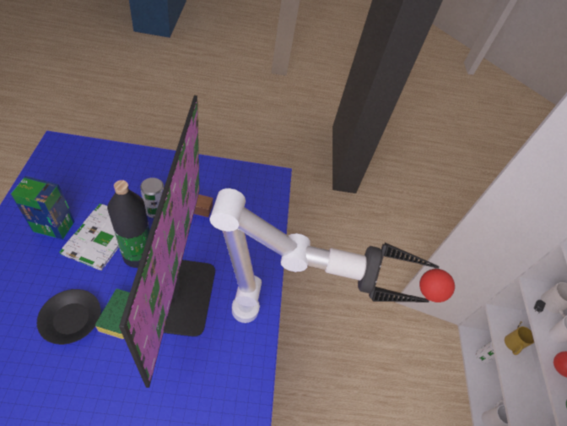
Next: the book near (x=93, y=240) or the bottle near (x=128, y=222), which is closer to the camera?
=> The bottle
At what distance from the camera does the monitor near (x=167, y=262) appear? Round it. Say it as you would aloud.
=> Eighty-seven centimetres
Tell me the distance from the viewpoint to the spot at pixel (x=160, y=102). Round it. Say it as you would aloud.
=> Two hundred fifty-seven centimetres
How far away does the box near (x=43, y=207) sit from the point where this was shot? Round it. Say it as you would aloud.
=> One hundred eight centimetres
Which is closer to where the photo was taken from, the spot at pixel (x=546, y=247) or the spot at pixel (x=319, y=261)?
=> The spot at pixel (x=319, y=261)
